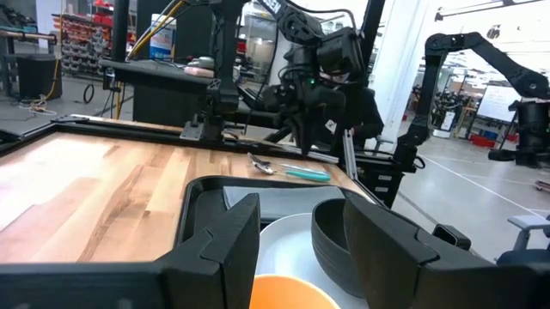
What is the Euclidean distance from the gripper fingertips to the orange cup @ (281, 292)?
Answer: ~0.145 metres.
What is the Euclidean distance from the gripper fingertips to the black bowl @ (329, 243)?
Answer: ~0.197 metres.
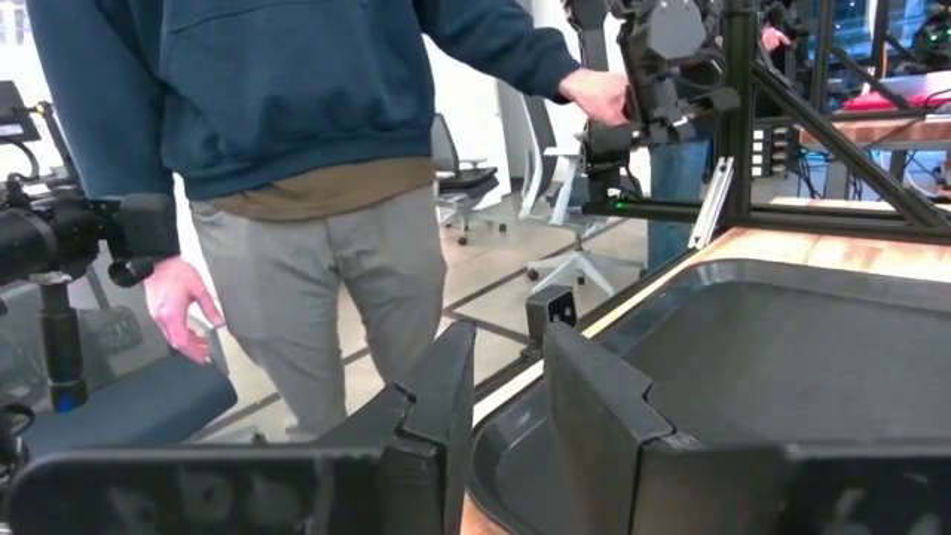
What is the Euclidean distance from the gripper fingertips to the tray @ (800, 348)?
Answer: ~0.406 metres.
